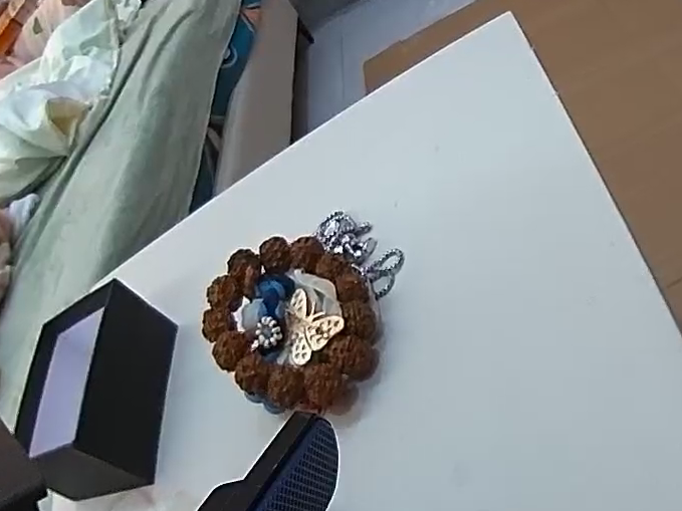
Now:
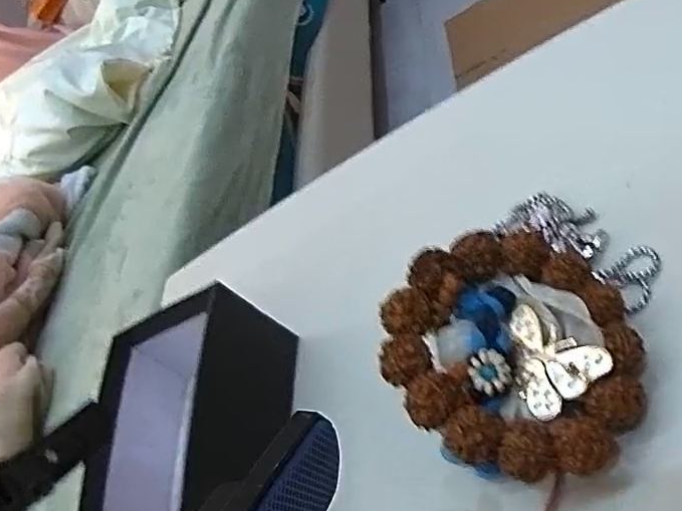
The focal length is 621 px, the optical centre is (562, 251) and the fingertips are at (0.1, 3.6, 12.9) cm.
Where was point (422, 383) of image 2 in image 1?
[223, 337]
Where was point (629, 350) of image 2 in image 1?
[359, 319]
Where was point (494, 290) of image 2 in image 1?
[281, 278]
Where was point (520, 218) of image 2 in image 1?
[320, 230]
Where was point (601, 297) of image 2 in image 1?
[347, 282]
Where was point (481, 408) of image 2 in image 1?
[261, 356]
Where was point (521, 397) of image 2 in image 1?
[289, 350]
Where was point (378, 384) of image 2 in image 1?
[202, 342]
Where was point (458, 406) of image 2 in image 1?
[245, 353]
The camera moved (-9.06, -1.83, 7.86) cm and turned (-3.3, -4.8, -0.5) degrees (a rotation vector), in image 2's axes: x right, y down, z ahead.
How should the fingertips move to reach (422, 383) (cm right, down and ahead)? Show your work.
Same point in image 1: (223, 337)
Lens distortion: too large to triangulate
Depth ≈ 19.0 cm
Right of the camera ≈ -4.4 cm
Down from the camera ≈ 4.2 cm
From the fingertips = (right, down, depth) - fingertips = (-4.4, 4.2, 19.0) - (0.1, 3.6, 12.9) = (-4.5, 0.6, 6.1) cm
Between the fingers? no
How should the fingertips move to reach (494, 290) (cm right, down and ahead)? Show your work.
Same point in image 1: (281, 278)
Lens distortion: too large to triangulate
Depth ≈ 21.6 cm
Right of the camera = (x - centre x) × depth / focal length = (494 - 562) × 21.6 / 621 = -2.4 cm
Down from the camera = (y - centre y) × depth / focal length = (290 - 251) × 21.6 / 621 = 1.4 cm
From the fingertips = (right, down, depth) - fingertips = (-2.4, 1.4, 21.6) - (0.1, 3.6, 12.9) = (-2.5, -2.2, 8.7) cm
Between the fingers? no
